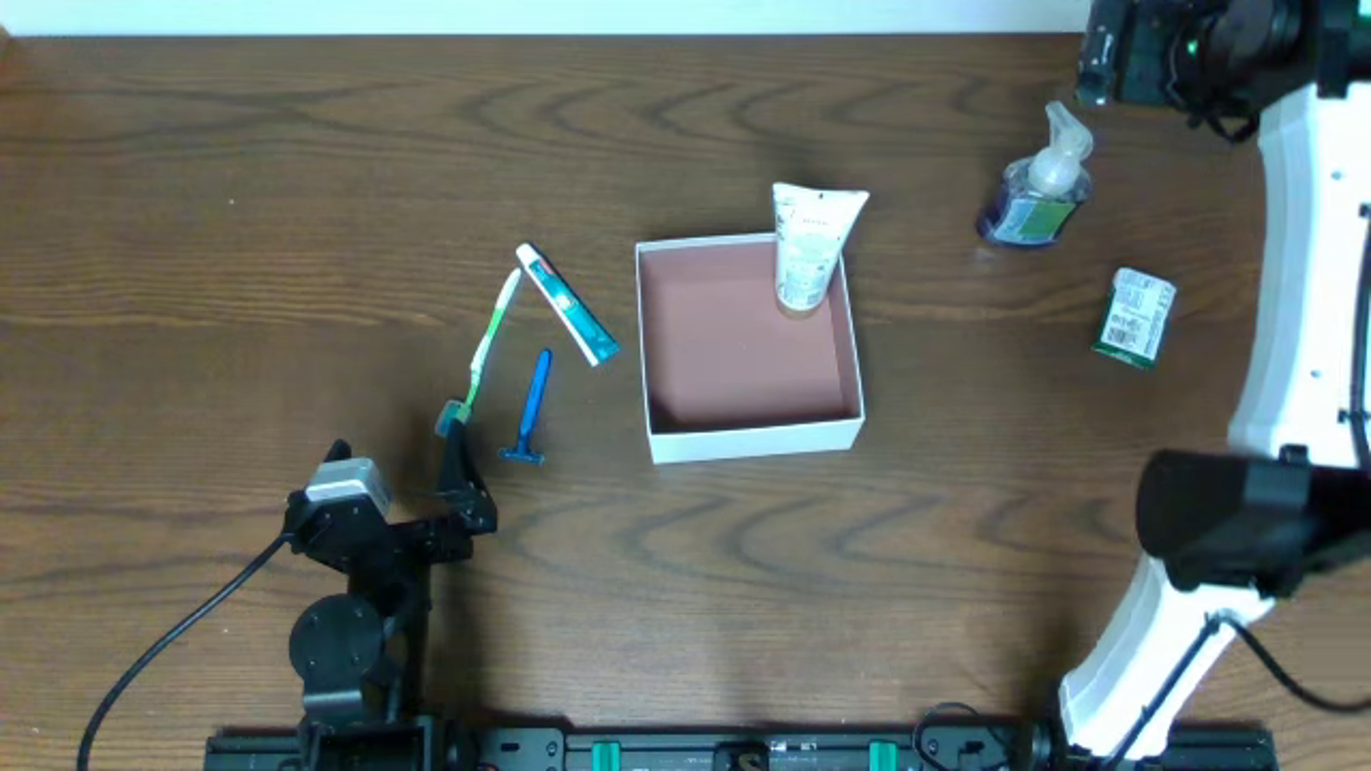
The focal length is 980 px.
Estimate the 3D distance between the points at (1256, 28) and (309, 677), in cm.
62.4
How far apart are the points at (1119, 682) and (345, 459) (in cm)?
57.6
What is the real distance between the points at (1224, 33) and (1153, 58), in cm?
7.4
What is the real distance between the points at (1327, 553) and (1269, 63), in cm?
24.7
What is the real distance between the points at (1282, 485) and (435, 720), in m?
0.527
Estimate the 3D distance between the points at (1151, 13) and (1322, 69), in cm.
19.3
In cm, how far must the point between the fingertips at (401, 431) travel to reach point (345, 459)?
5.0
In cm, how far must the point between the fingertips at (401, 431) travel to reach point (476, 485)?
7.6
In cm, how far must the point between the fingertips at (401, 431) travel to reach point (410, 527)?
9.8
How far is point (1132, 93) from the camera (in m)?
0.634
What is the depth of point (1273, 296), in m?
0.485
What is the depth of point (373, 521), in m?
0.699
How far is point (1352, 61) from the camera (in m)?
0.451
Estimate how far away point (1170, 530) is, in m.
0.523
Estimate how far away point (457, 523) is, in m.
0.735
